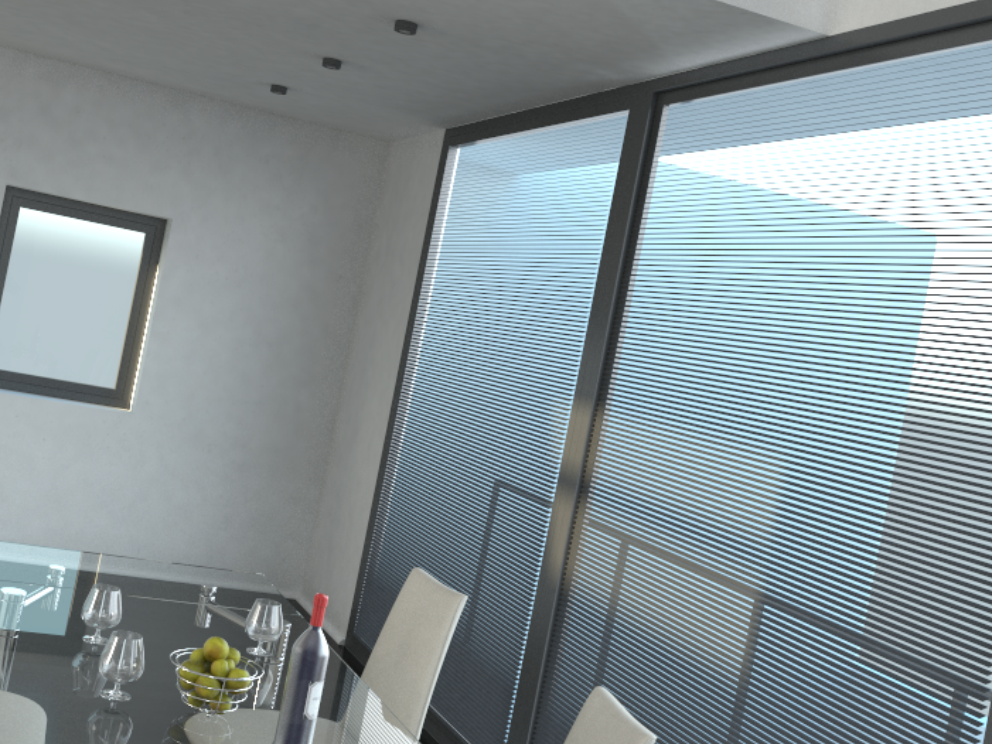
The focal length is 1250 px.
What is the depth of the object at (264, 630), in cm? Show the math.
Edge pixels: (273, 599), (255, 654)
Actual span ≈ 15.0 cm
Apparent span = sqrt((273 - 255)^2 + (654 - 599)^2) = 58 px
Distance = focal length * actual span / apparent span = 1250 * 15.0 / 58 = 323.3 cm
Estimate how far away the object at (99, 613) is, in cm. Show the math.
Edge pixels: (106, 583), (95, 645)
Actual span ≈ 15.4 cm
Apparent span = sqrt((106 - 95)^2 + (645 - 583)^2) = 63 px
Distance = focal length * actual span / apparent span = 1250 * 15.4 / 63 = 305.6 cm
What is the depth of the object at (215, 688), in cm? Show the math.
Edge pixels: (170, 661), (260, 678)
Actual span ≈ 19.7 cm
Apparent span = sqrt((260 - 170)^2 + (678 - 661)^2) = 92 px
Distance = focal length * actual span / apparent span = 1250 * 19.7 / 92 = 267.7 cm
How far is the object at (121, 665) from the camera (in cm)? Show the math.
Edge pixels: (120, 629), (120, 701)
Actual span ≈ 15.4 cm
Apparent span = 701 - 629 = 72 px
Distance = focal length * actual span / apparent span = 1250 * 15.4 / 72 = 267.4 cm
